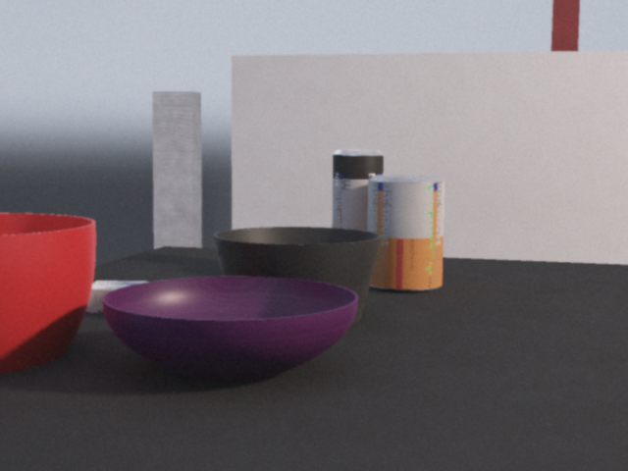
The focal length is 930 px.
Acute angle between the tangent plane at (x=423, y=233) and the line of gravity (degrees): 0
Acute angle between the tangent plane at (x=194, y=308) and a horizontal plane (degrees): 52
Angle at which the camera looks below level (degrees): 6
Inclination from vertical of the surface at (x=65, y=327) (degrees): 22
